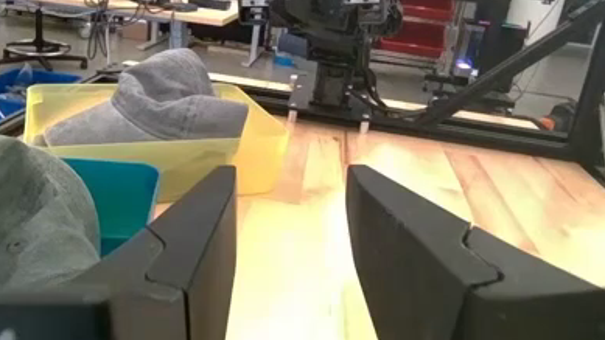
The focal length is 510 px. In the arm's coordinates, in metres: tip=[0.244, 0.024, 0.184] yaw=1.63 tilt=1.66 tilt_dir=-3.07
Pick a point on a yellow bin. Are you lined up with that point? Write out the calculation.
Yellow bin: at (184, 159)
Where the gripper would land, going straight down: below the picture
Offset right in the picture ≈ -0.056 m
Offset up in the picture ≈ 0.350 m
Picture right, in the arm's axes = (cos(yaw), sin(yaw)) = (cos(1.63), sin(1.63)) = (-0.059, 0.998)
Picture up, in the arm's axes = (-sin(yaw), cos(yaw)) = (-0.998, -0.059)
Move = offset right × picture right + offset up × picture up = -0.056 × (-0.059, 0.998) + 0.350 × (-0.998, -0.059) = (-0.346, -0.077) m
New position = tip + move = (0.244, 0.024) + (-0.346, -0.077) = (-0.102, -0.053) m
Distance to move = √((-0.346)² + (-0.077)²) = 0.354 m
Lined up (within 0.02 m)? 0.354 ≥ 0.02, so no
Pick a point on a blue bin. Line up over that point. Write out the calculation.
Blue bin: at (122, 182)
Where the gripper would land, going straight down: below the picture
Offset right in the picture ≈ -0.097 m
Offset up in the picture ≈ 0.274 m
Picture right, in the arm's axes = (cos(yaw), sin(yaw)) = (cos(1.63), sin(1.63)) = (-0.059, 0.998)
Picture up, in the arm's axes = (-sin(yaw), cos(yaw)) = (-0.998, -0.059)
Move = offset right × picture right + offset up × picture up = -0.097 × (-0.059, 0.998) + 0.274 × (-0.998, -0.059) = (-0.268, -0.113) m
New position = tip + move = (0.244, 0.024) + (-0.268, -0.113) = (-0.024, -0.089) m
Distance to move = √((-0.268)² + (-0.113)²) = 0.291 m
Lined up already (within 0.02 m)? 0.291 ≥ 0.02, so no
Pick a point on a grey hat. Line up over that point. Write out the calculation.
Grey hat: at (167, 106)
Where the gripper would land, going straight down: below the picture
Offset right in the picture ≈ -0.080 m
Offset up in the picture ≈ 0.375 m
Picture right, in the arm's axes = (cos(yaw), sin(yaw)) = (cos(1.63), sin(1.63)) = (-0.059, 0.998)
Picture up, in the arm's axes = (-sin(yaw), cos(yaw)) = (-0.998, -0.059)
Move = offset right × picture right + offset up × picture up = -0.080 × (-0.059, 0.998) + 0.375 × (-0.998, -0.059) = (-0.370, -0.102) m
New position = tip + move = (0.244, 0.024) + (-0.370, -0.102) = (-0.126, -0.078) m
Distance to move = √((-0.370)² + (-0.102)²) = 0.384 m
Lined up already (within 0.02 m)? 0.384 ≥ 0.02, so no
